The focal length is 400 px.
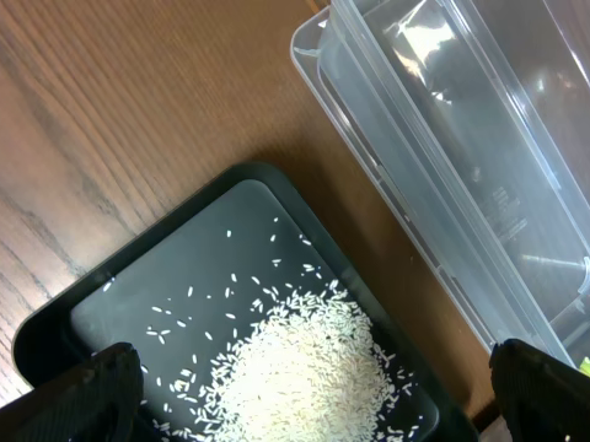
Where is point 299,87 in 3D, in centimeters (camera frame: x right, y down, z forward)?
(0.3, -9.4, 28.3)

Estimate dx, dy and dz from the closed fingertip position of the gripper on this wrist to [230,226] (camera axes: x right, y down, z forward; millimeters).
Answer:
(-48, -30, 183)

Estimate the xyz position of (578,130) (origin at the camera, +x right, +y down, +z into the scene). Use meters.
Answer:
(0.239, -0.076, 0.322)

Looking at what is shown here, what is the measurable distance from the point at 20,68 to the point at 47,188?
0.250ft

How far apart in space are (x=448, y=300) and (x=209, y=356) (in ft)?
0.609

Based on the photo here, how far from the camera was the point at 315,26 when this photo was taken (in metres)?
0.281

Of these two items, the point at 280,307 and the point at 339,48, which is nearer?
the point at 339,48

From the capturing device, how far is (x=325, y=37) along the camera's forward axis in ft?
0.906

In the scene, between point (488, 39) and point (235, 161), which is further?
point (488, 39)

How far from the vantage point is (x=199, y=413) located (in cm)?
28.2

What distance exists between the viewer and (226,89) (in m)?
0.276

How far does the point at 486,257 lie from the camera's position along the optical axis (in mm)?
214

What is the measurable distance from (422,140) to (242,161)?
0.127 meters

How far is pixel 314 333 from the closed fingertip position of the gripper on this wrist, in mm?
203

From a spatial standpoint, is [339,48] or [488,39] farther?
[488,39]

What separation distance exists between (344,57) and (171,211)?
155 millimetres

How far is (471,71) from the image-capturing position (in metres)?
0.301

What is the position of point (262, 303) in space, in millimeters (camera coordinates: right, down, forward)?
(-23, 59, 285)

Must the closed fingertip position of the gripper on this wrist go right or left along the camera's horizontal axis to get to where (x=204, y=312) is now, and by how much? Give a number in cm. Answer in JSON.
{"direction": "left", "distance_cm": 6.6}

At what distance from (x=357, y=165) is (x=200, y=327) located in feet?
0.524

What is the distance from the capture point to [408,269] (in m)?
0.303

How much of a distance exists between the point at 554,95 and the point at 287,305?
0.905ft

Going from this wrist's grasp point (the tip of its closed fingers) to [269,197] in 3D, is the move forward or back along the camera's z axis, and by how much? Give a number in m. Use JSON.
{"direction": "forward", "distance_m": 0.187}

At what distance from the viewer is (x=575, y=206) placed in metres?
0.324

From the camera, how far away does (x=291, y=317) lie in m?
0.289
